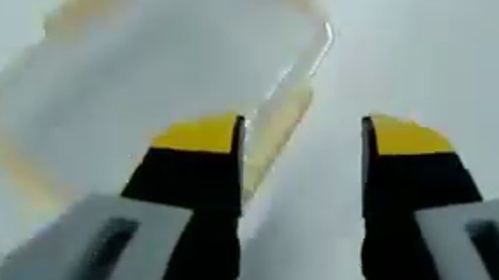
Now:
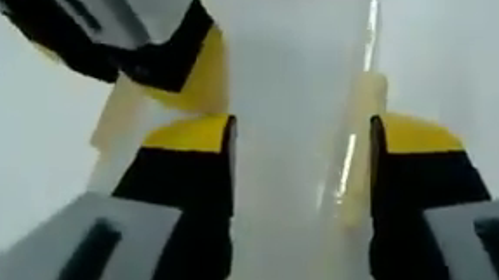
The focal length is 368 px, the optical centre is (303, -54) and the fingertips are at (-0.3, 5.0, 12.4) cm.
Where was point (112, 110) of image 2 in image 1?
[78, 5]
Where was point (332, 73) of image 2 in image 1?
[268, 70]
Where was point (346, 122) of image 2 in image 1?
[264, 118]
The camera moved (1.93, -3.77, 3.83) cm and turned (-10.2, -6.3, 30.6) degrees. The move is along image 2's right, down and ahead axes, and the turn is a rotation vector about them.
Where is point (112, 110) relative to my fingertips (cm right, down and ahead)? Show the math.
In image 1: (78, 5)
Lens distortion: large, but it has little effect on this depth
Corrected for the turn = (78, 5) rotated by (10.2, 6.3, -30.6) degrees = (174, 27)
Disparity in y = 27 − 110 = -83 px
Pixels from centre = 27 − (-54) = 81 px
Depth = (focal length × move down − pixels from centre × move ahead) ÷ disparity = (368 × (-3.77) − 81 × 3.83) ÷ (-83) = (-1387.36 − 310.23) ÷ (-83) = -1697.59 ÷ (-83) = 20.5 cm
Right of the camera ≈ -12.9 cm
Down from the camera ≈ 11.0 cm
Offset = (right, down, depth) − fingertips = (-12.9, 11.0, 20.5) − (-0.3, 5.0, 12.4) = (-12.6, 6.0, 8.1) cm
Is that point where the fingertips would close? no
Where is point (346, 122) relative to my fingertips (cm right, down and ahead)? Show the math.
In image 1: (264, 118)
Lens distortion: large, but it has little effect on this depth
Corrected for the turn = (264, 118) rotated by (10.2, 6.3, -30.6) degrees = (375, 33)
Disparity in y = 33 − 122 = -89 px
Pixels from centre = 33 − (-54) = 87 px
Depth = (focal length × move down − pixels from centre × move ahead) ÷ disparity = (368 × (-3.77) − 87 × 3.83) ÷ (-89) = (-1387.36 − 333.21) ÷ (-89) = -1720.57 ÷ (-89) = 19.3 cm
Right of the camera ≈ 2.5 cm
Down from the camera ≈ 10.1 cm
Offset = (right, down, depth) − fingertips = (2.5, 10.1, 19.3) − (-0.3, 5.0, 12.4) = (2.8, 5.1, 6.9) cm
Is that point where the fingertips would close? no
